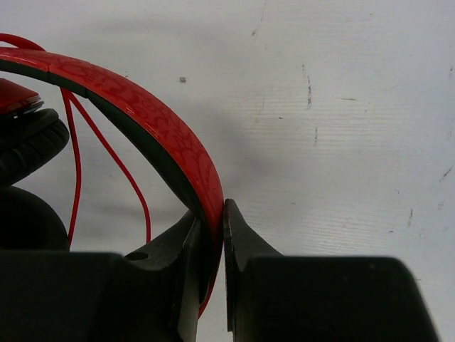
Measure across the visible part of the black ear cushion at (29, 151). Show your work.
True span ≈ 1.3 cm
Edge pixels: (23, 140), (38, 167)
Apparent span = √((38 − 23)² + (167 − 140)²) = 31 px
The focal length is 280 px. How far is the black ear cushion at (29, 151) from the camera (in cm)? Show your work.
Distance = focal length × true span ÷ apparent span = 280 × 1.3 ÷ 31 = 11.7 cm
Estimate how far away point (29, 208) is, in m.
0.17
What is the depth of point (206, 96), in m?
0.25
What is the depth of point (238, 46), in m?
0.24
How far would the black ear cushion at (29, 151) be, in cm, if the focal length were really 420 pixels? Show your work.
Distance = focal length × true span ÷ apparent span = 420 × 1.3 ÷ 31 = 17.6 cm
